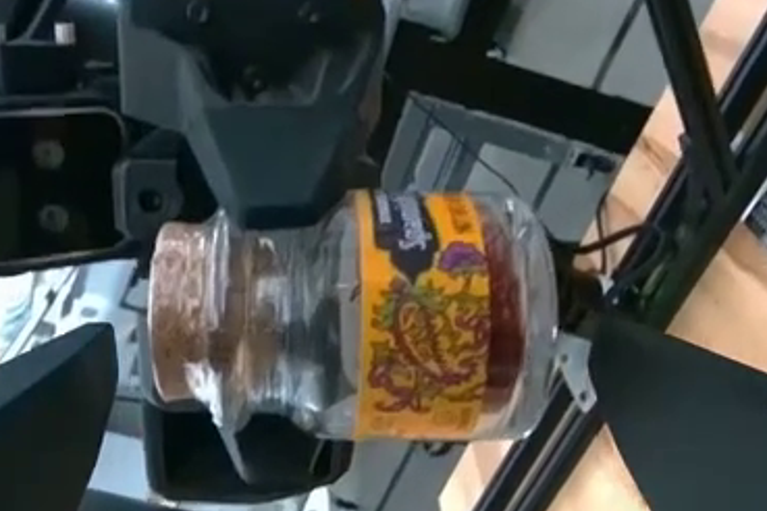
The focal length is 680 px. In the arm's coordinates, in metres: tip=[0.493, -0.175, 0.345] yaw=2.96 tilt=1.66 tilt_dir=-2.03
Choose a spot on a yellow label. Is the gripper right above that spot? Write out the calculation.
Yellow label: pixel (418, 229)
Going straight down, the gripper lands at: (364, 349)
Error right in the picture ≈ 0.022 m
Error up in the picture ≈ -0.012 m (as if seen from straight overhead; perspective puts the point's pixel above the landing spot)
Picture right, in the arm's axes = (cos(yaw), sin(yaw)) = (cos(2.96), sin(2.96)) = (-0.984, 0.181)
Picture up, in the arm's axes = (-sin(yaw), cos(yaw)) = (-0.181, -0.984)
Move = error right * picture right + error up * picture up = 0.022 * (-0.984, 0.181) + (-0.012) * (-0.181, -0.984) = (-0.019, 0.016) m
Target = tip + move = (0.493, -0.175) + (-0.019, 0.016) = (0.474, -0.159) m
Distance to move = sqrt((-0.019)^2 + 0.016^2) = 0.025 m
Lined up (within 0.02 m)? 0.025 >= 0.02, so no
